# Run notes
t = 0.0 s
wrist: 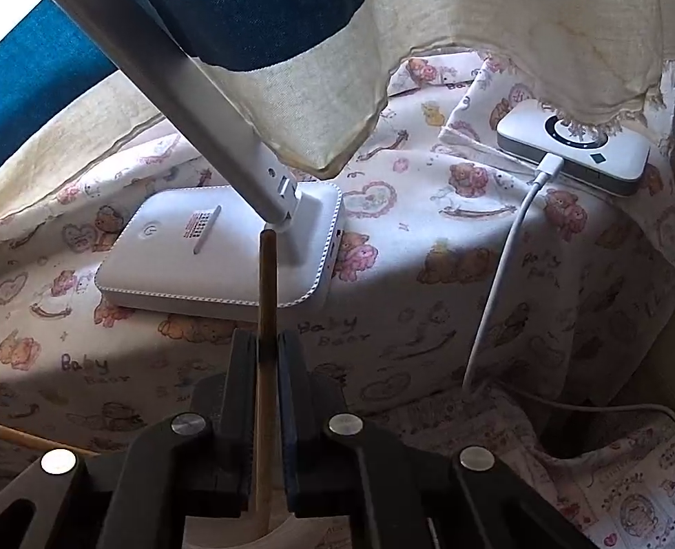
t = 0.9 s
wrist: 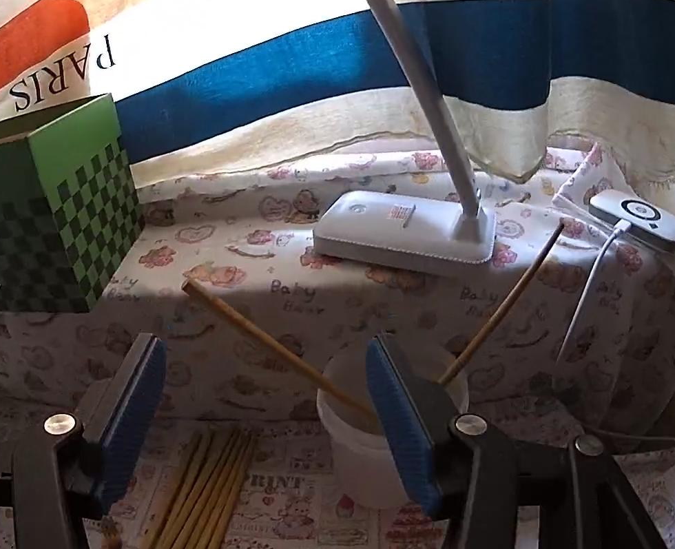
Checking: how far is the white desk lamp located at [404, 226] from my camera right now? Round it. 30 cm
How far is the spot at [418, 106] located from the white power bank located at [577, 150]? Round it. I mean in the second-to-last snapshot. 11 cm
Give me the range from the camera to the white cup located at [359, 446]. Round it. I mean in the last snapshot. 23 cm
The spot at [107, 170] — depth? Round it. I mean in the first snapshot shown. 25 cm
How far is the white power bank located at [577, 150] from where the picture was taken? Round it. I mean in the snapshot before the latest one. 21 cm
